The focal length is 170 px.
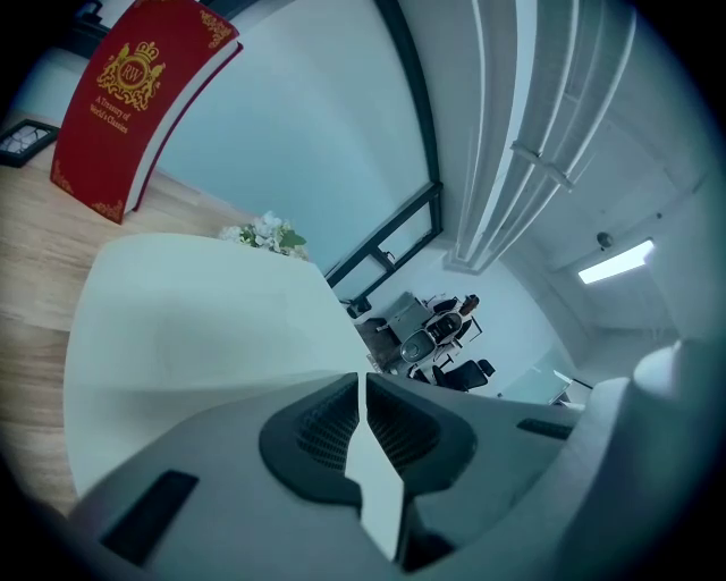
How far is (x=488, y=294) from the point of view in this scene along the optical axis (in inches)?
98.68

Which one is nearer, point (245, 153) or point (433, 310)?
point (245, 153)

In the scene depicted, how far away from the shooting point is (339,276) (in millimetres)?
1644

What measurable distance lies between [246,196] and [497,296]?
3376 mm

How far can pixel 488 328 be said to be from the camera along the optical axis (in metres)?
2.438

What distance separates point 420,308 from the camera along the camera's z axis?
2.667 meters

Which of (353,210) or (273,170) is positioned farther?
(353,210)

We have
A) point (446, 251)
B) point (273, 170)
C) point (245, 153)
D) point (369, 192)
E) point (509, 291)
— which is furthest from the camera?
point (509, 291)

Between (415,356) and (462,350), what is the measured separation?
114.7 centimetres

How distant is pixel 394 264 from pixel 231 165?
2.013m

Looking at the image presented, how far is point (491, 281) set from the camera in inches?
98.46

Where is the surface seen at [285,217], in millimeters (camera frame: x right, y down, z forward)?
(-439, -430, 905)

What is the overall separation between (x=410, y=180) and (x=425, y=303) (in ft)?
7.010

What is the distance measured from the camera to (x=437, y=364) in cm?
257.9

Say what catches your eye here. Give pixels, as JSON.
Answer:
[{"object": "ceiling strip light", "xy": [618, 262]}]

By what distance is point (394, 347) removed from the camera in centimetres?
285.6

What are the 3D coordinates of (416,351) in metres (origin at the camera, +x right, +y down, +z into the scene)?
(0.703, 0.757, 2.048)

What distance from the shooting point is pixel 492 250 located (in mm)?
1773
